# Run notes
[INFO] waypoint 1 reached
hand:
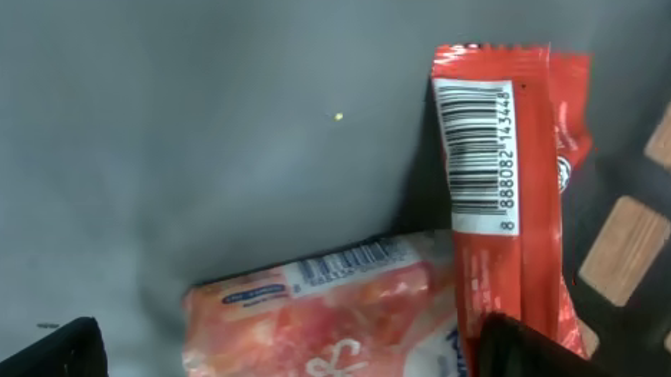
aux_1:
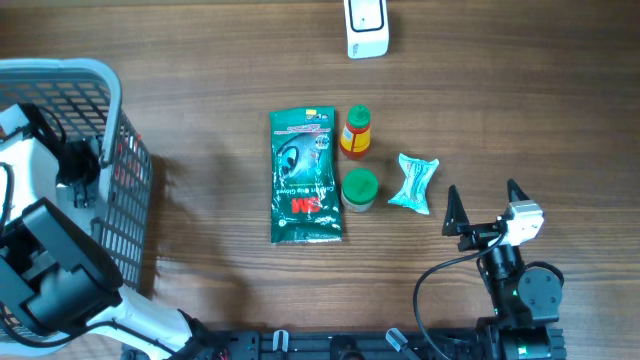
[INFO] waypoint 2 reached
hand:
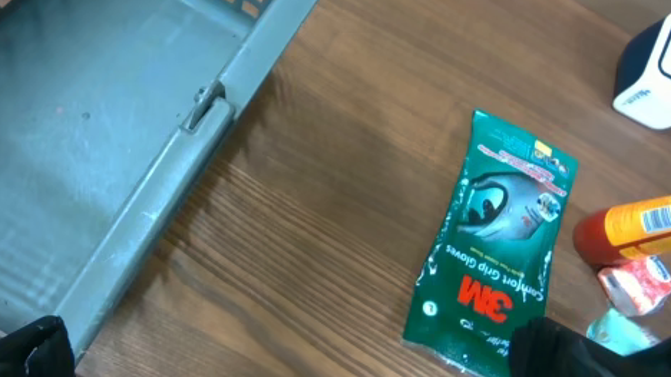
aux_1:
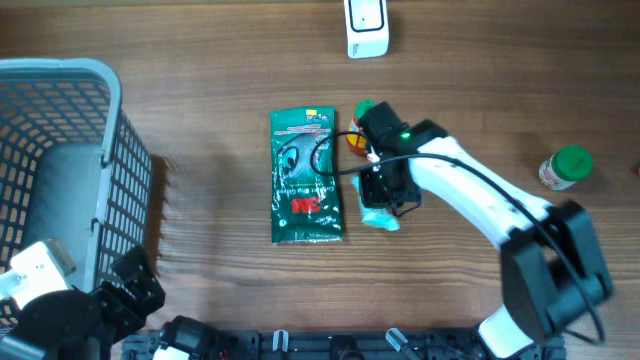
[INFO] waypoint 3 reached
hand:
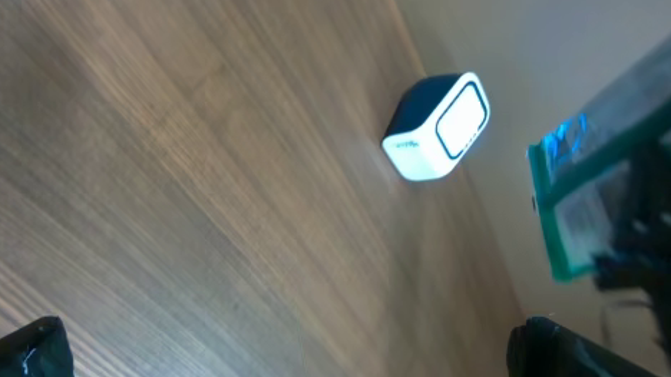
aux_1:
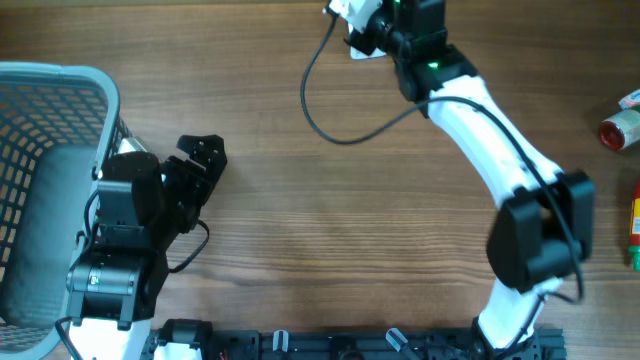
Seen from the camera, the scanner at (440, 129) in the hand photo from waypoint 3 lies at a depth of 55 cm.
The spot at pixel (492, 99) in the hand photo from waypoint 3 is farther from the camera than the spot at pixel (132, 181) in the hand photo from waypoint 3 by 32 cm.
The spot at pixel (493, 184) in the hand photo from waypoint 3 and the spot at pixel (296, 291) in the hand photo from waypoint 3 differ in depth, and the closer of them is the spot at pixel (296, 291) in the hand photo from waypoint 3.
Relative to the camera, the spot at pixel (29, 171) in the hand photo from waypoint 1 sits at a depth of 9 cm.
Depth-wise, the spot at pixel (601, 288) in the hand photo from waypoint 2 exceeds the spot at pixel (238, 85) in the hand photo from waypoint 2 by 37 cm.
